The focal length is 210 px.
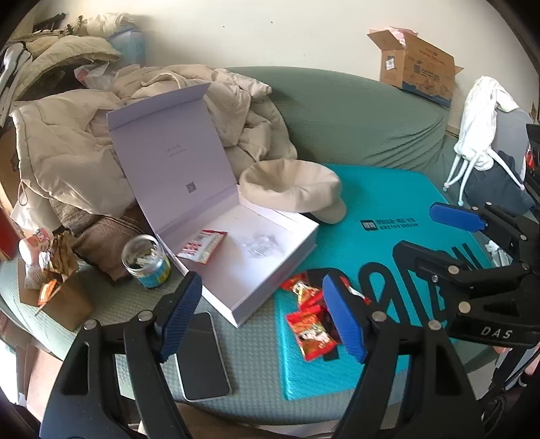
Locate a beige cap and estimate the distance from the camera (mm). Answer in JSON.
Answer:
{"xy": [294, 189], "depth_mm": 374}

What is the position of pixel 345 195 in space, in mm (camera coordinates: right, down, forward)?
(226, -59, 537)

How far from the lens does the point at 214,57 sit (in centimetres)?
58.9

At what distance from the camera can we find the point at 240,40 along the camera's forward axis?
0.548 m

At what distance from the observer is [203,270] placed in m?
0.363

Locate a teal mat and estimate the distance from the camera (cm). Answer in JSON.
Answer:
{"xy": [388, 203], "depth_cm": 51.5}

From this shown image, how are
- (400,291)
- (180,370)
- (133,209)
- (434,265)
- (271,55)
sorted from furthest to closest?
(271,55) → (133,209) → (400,291) → (180,370) → (434,265)

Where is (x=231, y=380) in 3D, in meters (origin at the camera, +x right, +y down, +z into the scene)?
(-0.044, 0.229, 0.221)

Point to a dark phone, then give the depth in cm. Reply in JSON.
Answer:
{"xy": [201, 358], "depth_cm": 24.1}

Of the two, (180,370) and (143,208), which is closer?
(180,370)

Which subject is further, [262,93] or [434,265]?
[262,93]

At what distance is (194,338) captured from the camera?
26.3 centimetres

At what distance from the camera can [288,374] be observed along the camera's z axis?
225 millimetres

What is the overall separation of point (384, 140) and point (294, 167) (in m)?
0.419

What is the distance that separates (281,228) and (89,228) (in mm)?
421

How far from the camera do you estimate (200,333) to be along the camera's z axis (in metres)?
0.271

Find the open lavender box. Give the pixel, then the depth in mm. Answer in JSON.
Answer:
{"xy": [257, 267], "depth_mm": 369}

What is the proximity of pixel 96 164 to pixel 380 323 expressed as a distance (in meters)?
0.395

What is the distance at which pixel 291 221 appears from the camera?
415 mm

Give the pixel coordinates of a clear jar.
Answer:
(145, 260)

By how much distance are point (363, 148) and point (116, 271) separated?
819 mm

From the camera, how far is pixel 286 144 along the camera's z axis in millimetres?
608
